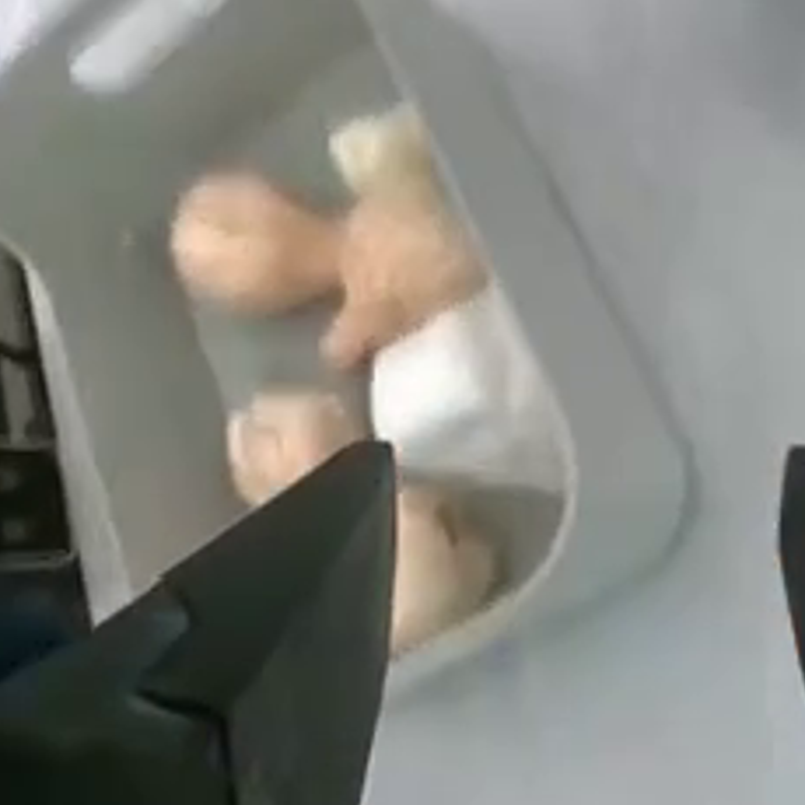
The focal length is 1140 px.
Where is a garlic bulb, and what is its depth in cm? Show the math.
Pixel: (250, 243)
Opposite edges: (234, 305), (276, 190)
Span in the image = sqrt((276 - 234)**2 + (305 - 190)**2) = 122 px
True span ~ 3.5 cm
Depth = focal length * true span / span in the image = 1140 * 3.5 / 122 = 32.7 cm
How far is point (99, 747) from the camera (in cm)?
4.4
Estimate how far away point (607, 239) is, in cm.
30.2
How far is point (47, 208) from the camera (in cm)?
33.2
